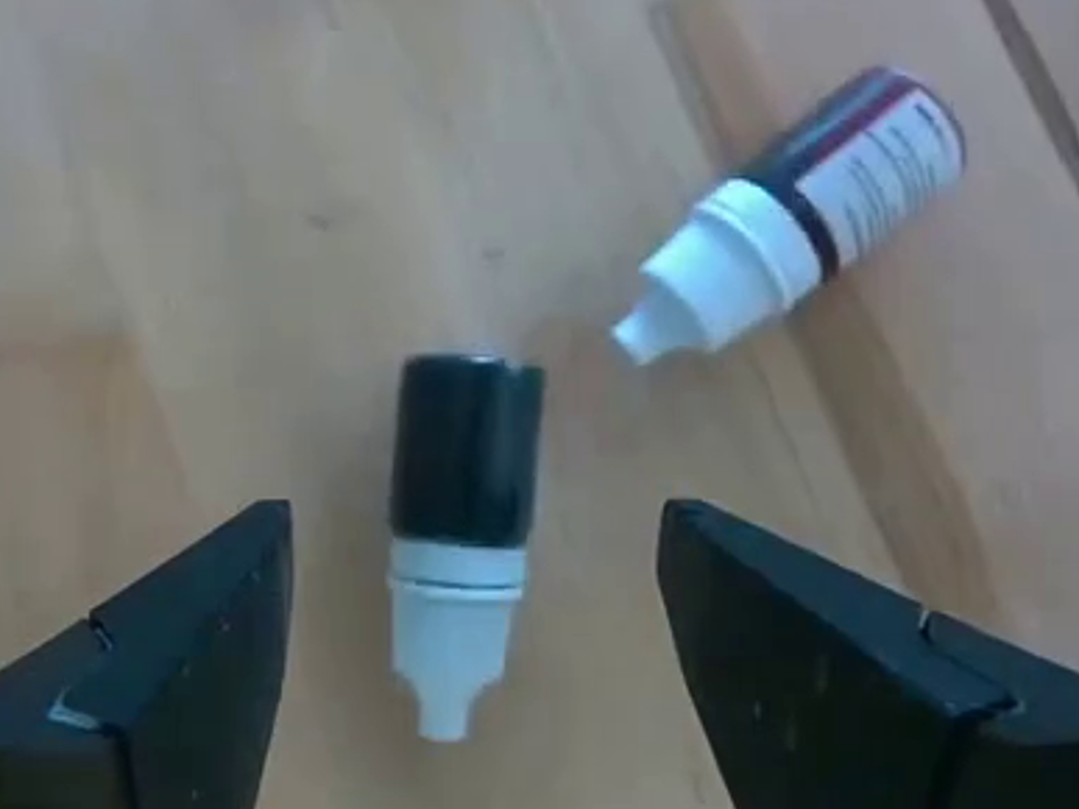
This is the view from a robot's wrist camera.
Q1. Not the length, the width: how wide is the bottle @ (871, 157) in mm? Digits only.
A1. 17

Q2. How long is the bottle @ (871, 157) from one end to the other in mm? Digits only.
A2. 46

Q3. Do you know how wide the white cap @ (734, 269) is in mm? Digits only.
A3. 15

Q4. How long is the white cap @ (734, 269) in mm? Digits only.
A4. 25

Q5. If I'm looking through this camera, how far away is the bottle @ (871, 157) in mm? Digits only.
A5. 106

